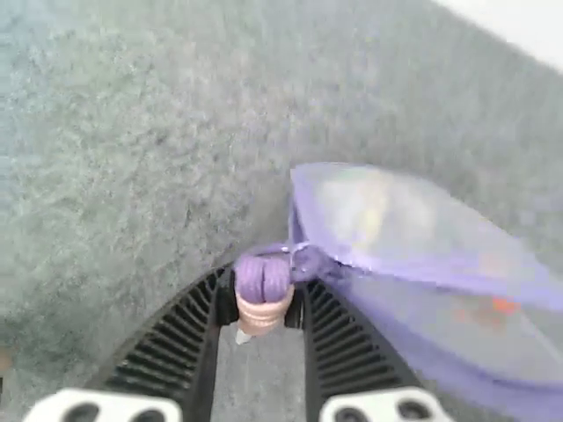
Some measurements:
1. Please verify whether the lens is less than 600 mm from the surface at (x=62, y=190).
Yep.
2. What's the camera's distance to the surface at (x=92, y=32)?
365 mm.
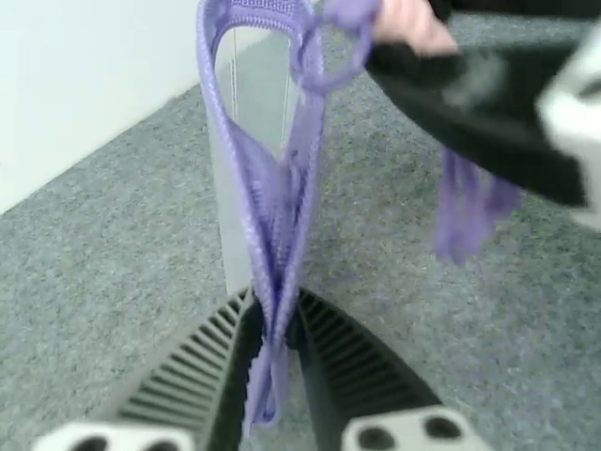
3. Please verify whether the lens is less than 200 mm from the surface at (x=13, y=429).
Nope.
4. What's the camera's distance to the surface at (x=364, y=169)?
361 mm.
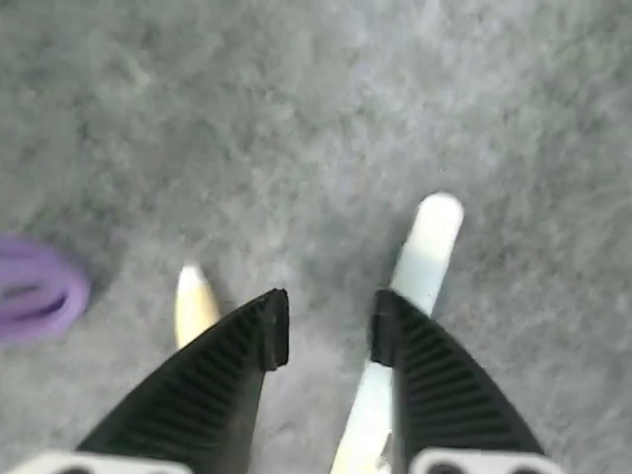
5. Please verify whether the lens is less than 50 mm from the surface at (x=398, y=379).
Nope.
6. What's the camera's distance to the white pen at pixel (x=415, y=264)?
134 mm.
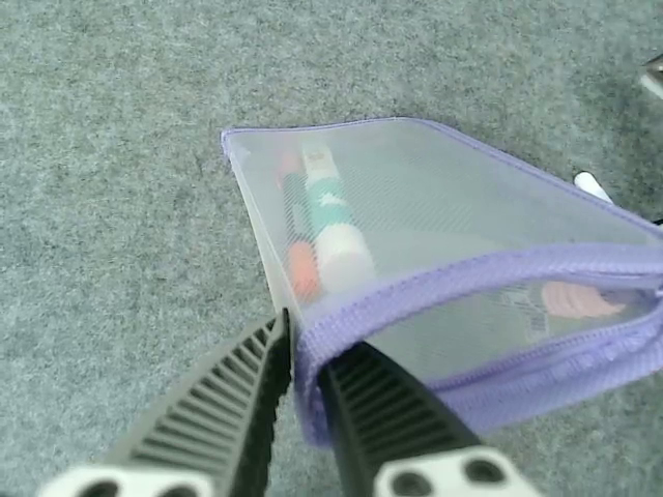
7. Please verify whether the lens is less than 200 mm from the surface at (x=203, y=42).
Nope.
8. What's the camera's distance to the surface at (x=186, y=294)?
276 mm.
